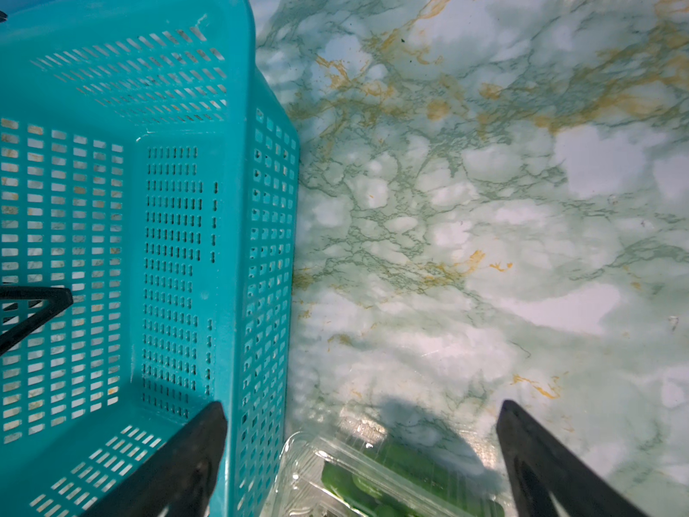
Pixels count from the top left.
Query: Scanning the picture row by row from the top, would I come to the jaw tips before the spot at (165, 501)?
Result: Yes.
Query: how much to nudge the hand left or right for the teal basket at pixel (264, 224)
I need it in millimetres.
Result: Should be 54mm left.
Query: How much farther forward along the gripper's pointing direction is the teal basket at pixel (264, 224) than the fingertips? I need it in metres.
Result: The teal basket at pixel (264, 224): 0.101m.
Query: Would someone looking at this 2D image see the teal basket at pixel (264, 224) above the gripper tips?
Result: Yes.
